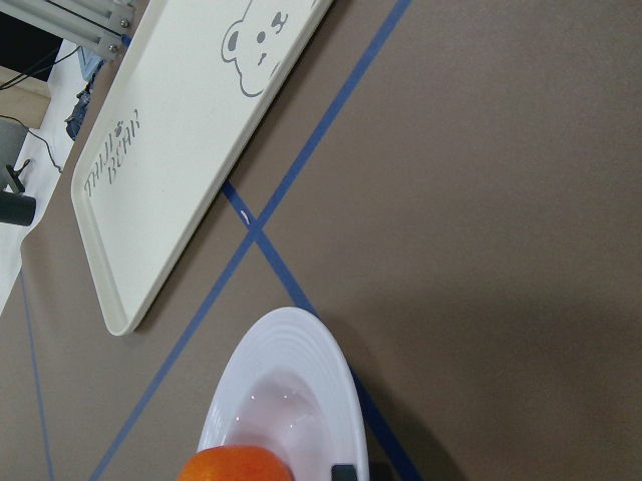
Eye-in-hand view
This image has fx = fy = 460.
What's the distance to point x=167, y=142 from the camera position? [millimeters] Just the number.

431

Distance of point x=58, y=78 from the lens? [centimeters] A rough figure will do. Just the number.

110

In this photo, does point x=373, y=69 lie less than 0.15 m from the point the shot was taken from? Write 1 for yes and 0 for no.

0

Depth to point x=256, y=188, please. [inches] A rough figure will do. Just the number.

13

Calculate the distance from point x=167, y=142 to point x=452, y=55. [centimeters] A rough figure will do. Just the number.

29

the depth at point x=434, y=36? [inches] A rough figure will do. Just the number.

10

